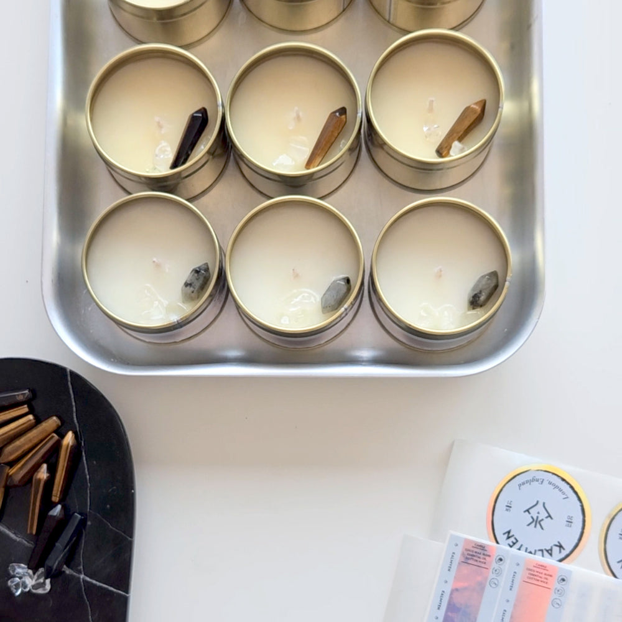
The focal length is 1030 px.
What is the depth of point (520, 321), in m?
0.58
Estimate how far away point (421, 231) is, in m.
0.57
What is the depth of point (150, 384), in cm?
60.8
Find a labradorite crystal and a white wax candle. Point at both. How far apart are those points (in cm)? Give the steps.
Labradorite crystal: pixel (196, 282), depth: about 56.1 cm
White wax candle: pixel (291, 264), depth: about 57.2 cm
Difference across the image: about 5.3 cm
Depth difference = 57.2 - 56.1 = 1.1 cm
Distance = sqrt(difference across the image^2 + depth difference^2) = sqrt(5.3^2 + 1.1^2) = 5.4 cm
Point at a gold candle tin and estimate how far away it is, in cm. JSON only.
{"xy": [433, 164], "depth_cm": 55.1}
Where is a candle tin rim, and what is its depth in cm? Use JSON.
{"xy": [198, 303], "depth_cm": 55.4}
